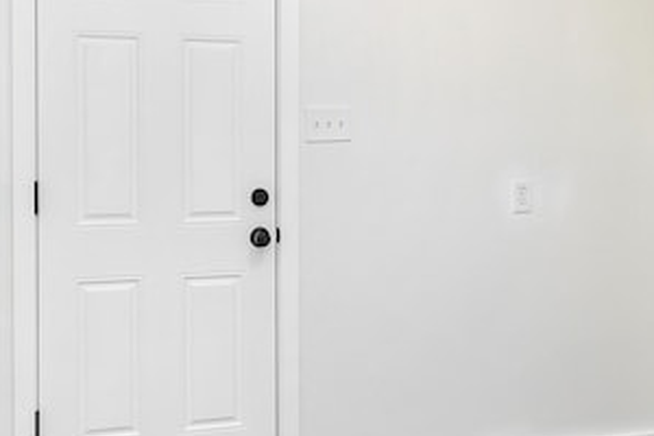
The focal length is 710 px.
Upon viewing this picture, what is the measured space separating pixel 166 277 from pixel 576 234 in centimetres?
164

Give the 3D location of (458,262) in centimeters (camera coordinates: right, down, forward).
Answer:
(49, 16, 282)

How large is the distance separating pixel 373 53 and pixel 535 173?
0.82m

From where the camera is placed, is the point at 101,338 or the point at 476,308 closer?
the point at 101,338

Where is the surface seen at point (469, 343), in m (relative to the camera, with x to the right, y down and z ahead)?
(0.53, 0.47, 2.86)

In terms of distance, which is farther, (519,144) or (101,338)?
(519,144)

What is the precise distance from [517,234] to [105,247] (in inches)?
62.3

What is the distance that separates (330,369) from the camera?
266 cm

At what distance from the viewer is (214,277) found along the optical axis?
247 cm

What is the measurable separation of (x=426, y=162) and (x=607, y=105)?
32.6 inches

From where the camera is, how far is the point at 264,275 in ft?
8.35

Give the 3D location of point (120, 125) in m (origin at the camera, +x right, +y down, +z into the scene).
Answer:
(-0.70, -0.31, 2.29)

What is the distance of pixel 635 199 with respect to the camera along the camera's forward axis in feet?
10.1

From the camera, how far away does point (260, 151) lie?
2483 millimetres

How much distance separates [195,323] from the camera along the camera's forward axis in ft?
8.09

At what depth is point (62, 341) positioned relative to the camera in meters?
2.30

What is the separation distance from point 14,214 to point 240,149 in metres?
0.79

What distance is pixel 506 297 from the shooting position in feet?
9.54

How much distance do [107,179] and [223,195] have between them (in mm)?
403

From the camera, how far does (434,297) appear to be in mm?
2798
